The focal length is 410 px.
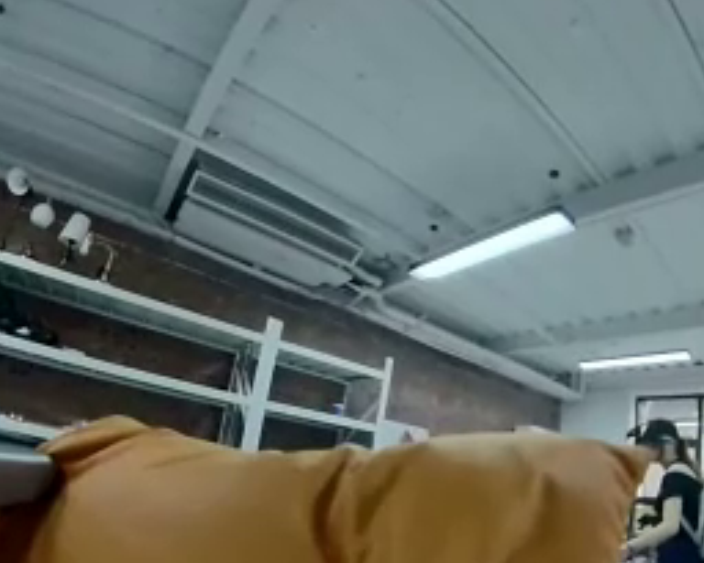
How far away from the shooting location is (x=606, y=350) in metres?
3.876

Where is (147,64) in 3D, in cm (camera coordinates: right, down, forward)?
(-108.3, -115.7, 210.4)

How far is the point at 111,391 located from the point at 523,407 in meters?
4.473

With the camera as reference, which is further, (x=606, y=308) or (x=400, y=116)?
(x=606, y=308)

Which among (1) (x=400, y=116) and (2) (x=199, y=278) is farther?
(2) (x=199, y=278)

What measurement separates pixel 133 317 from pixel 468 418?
3.407 metres

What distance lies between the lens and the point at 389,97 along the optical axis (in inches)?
81.32

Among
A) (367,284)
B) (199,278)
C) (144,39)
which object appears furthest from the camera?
(367,284)

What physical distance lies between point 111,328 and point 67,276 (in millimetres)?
679

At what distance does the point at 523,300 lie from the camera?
145.90 inches

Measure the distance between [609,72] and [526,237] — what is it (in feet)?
3.077

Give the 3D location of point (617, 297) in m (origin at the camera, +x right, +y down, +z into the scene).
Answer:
(2.323, 0.061, 3.215)

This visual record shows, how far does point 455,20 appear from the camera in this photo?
1.597 meters

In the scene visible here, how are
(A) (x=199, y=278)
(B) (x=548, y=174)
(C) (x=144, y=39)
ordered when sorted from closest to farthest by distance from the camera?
(C) (x=144, y=39) → (B) (x=548, y=174) → (A) (x=199, y=278)

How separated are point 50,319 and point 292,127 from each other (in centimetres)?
195.9

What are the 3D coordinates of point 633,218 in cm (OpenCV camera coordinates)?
(174.5, -47.9, 228.7)

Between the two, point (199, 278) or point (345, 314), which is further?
point (345, 314)

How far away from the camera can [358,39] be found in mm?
1806

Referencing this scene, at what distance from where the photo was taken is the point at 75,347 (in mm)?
2590

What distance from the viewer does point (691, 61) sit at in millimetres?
1334

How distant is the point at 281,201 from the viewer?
2.781m

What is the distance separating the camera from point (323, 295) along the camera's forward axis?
11.638 feet

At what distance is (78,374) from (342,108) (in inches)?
89.81
